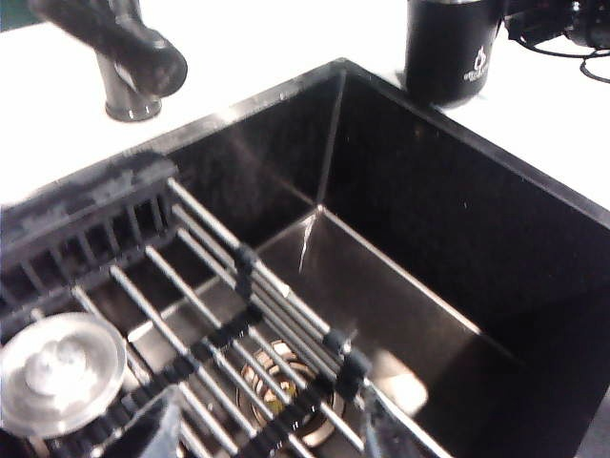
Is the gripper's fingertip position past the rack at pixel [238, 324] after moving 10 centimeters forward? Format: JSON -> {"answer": false}
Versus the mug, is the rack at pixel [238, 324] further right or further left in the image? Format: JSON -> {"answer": "left"}
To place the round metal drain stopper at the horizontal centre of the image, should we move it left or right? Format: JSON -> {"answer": "right"}
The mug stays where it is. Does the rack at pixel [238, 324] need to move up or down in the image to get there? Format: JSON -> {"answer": "up"}
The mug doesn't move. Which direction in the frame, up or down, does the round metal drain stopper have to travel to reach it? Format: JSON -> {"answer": "up"}
